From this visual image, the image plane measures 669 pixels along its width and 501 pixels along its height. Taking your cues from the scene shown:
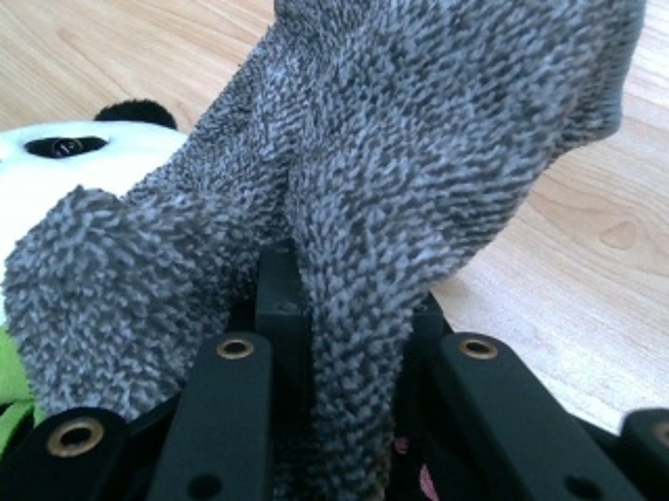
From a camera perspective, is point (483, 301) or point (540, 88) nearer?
point (540, 88)

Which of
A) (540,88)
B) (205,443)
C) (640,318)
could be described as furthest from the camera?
(640,318)

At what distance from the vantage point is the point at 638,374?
19.1 centimetres

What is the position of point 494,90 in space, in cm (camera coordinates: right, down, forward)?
(2.6, -2.6, 7.6)

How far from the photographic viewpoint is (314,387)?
0.079m

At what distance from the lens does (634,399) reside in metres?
0.189

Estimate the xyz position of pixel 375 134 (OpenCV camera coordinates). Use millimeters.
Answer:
(7, -20, 81)

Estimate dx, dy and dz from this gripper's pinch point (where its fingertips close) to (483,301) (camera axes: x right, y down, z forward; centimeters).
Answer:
(6.7, 1.6, 9.3)

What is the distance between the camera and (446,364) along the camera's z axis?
0.072 metres

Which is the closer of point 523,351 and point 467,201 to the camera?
point 467,201

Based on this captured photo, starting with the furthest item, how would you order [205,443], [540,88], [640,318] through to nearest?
[640,318]
[540,88]
[205,443]

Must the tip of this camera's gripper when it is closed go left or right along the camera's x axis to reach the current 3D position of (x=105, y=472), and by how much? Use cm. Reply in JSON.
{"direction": "left", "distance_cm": 2.4}

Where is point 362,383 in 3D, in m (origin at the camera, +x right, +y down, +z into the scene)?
(0.004, 0.022, 0.075)

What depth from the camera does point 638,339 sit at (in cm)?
19.5

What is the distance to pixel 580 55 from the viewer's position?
0.240 ft

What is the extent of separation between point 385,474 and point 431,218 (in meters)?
0.045

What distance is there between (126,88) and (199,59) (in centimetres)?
4.9

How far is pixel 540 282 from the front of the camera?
0.206 meters

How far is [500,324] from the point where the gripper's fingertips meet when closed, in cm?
11.8

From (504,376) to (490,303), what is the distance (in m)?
0.144

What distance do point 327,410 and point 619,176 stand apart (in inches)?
7.81

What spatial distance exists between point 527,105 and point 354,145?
0.028 metres

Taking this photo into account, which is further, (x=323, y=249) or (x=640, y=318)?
(x=640, y=318)

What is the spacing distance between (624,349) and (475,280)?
62 millimetres

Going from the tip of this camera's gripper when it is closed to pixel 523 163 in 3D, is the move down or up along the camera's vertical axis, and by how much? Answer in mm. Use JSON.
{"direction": "up", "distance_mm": 20}

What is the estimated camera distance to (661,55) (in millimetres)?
231

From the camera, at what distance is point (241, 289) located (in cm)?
9.5
